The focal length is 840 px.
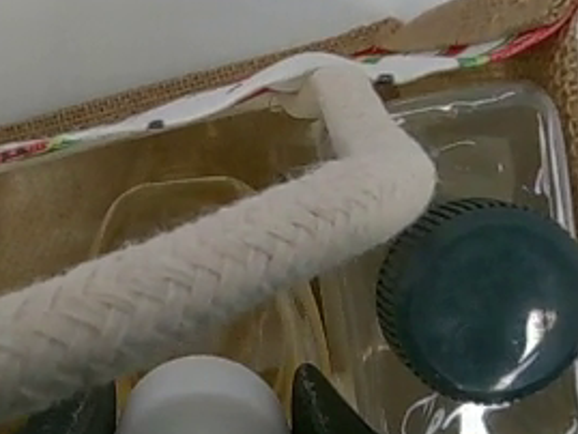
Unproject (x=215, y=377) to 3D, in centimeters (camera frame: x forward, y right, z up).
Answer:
(13.1, -1.2, -2.5)

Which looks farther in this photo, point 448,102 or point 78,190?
point 78,190

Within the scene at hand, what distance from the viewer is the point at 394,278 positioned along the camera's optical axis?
14.7 cm

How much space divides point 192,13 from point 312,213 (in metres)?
0.242

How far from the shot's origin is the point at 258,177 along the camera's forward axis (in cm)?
31.1

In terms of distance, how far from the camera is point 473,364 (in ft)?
0.472

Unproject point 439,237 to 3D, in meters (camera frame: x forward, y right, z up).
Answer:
(0.143, 0.025, -0.004)

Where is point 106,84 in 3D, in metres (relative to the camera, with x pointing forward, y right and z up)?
(0.310, -0.068, 0.049)

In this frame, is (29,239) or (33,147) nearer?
(33,147)

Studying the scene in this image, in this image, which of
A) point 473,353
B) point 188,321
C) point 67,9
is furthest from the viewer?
point 67,9

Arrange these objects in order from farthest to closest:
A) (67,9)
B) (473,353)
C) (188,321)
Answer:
(67,9), (473,353), (188,321)

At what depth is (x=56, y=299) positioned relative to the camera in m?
0.069

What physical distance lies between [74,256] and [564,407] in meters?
0.199

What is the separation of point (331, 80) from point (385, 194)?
6.8cm

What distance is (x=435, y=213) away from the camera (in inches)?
5.85

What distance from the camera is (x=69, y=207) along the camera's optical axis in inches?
12.14

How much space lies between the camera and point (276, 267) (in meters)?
0.079

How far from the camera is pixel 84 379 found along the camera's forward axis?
7.0cm

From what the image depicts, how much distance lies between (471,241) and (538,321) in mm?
18

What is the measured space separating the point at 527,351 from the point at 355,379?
0.106 ft

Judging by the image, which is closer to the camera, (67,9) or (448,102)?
(448,102)

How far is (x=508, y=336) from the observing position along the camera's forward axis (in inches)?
5.67
